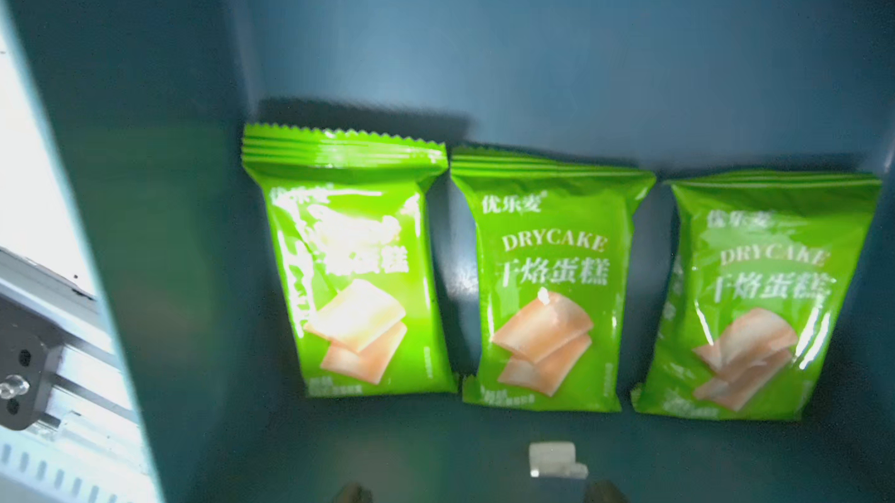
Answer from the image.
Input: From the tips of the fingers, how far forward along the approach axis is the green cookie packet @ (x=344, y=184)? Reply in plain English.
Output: Estimated 7.8 cm.
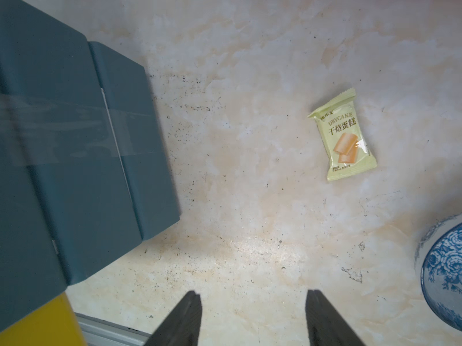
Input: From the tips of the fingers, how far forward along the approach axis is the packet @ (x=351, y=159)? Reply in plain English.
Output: Estimated 14.4 cm.
